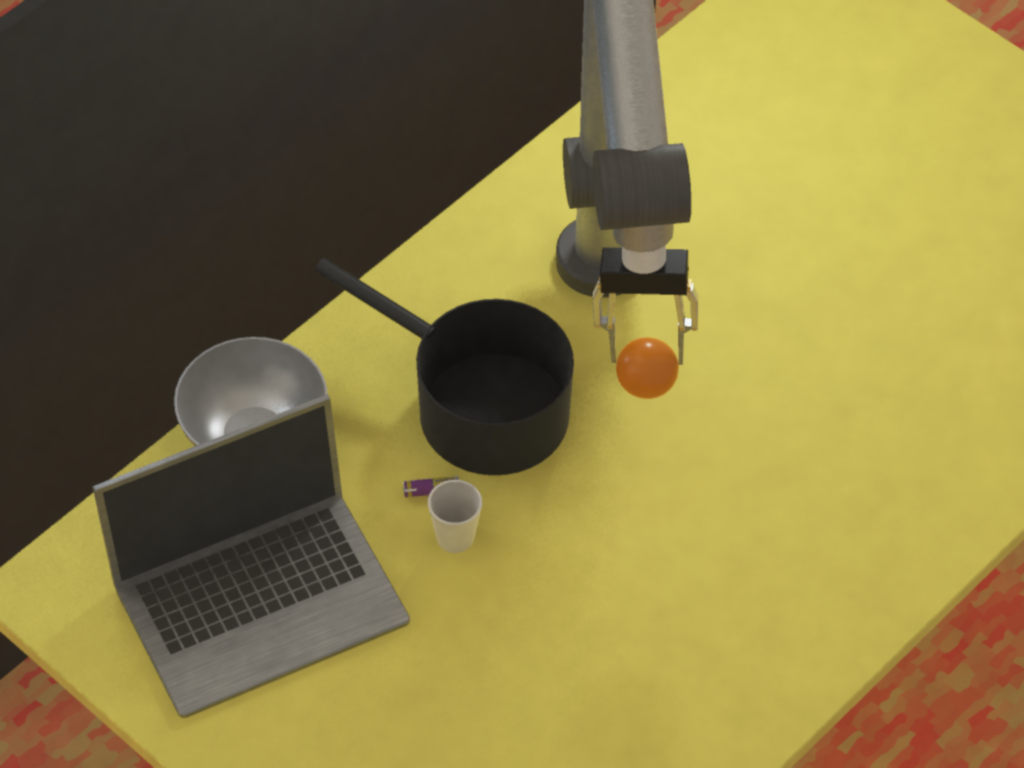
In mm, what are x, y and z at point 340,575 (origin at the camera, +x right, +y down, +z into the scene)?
(-213, 238, 3948)

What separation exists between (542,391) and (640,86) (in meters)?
0.599

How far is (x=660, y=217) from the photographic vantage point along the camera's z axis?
142.66 inches

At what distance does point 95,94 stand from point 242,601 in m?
0.683

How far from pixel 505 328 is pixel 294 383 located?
282 millimetres

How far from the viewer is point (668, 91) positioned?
444.5 centimetres

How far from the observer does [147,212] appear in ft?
14.164

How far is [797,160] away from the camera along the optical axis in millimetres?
4372

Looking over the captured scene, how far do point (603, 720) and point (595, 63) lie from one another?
2.636ft

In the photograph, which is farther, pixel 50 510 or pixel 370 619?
pixel 50 510

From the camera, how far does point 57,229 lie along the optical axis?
4.174 metres

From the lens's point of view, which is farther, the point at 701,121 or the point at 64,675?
the point at 701,121

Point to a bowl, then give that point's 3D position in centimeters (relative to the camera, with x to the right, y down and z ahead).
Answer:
(243,386), at (-34.8, 0.3, 411.4)

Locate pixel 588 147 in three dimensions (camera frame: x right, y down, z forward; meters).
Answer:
(0.097, -0.300, 4.033)

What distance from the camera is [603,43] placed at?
145.48 inches

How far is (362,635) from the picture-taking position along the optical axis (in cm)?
389.8

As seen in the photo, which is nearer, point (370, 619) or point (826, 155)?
point (370, 619)

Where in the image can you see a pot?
(484, 378)

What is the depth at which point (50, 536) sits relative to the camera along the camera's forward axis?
3994mm
